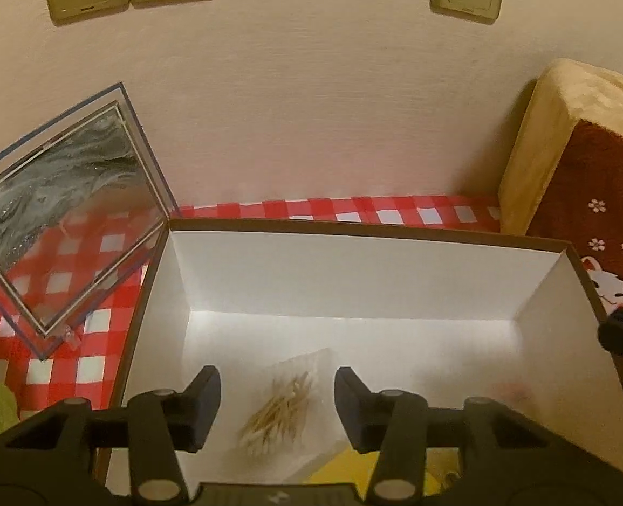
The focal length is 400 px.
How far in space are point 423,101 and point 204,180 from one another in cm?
27.2

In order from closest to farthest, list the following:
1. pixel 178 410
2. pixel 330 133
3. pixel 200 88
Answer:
1. pixel 178 410
2. pixel 200 88
3. pixel 330 133

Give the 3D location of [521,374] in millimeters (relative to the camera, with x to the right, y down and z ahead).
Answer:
(207, 113, 340)

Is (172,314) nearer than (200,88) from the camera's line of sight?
Yes

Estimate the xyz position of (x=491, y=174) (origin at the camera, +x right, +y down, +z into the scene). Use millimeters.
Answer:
(251, -111, 515)

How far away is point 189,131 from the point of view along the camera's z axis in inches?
16.21

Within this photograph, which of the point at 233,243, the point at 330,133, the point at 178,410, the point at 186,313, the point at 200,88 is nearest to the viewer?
the point at 178,410

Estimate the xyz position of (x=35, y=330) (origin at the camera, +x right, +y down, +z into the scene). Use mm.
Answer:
(-244, 66, 292)

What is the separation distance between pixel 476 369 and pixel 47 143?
0.435 m

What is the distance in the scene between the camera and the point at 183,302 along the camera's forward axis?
334 millimetres

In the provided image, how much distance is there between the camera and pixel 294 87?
399 millimetres

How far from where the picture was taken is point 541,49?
1.271ft

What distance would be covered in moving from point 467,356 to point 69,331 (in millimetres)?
378

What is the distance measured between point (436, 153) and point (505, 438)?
1.491ft

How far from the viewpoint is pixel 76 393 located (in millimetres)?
291

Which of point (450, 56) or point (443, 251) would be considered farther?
point (450, 56)

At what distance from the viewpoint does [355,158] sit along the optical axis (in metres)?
0.474

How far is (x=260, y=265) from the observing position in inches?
12.49

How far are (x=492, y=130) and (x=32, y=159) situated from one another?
512 millimetres

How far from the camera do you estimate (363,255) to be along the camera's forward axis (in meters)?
0.312

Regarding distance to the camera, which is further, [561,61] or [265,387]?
[561,61]

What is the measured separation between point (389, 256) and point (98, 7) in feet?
1.157

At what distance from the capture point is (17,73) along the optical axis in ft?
1.020
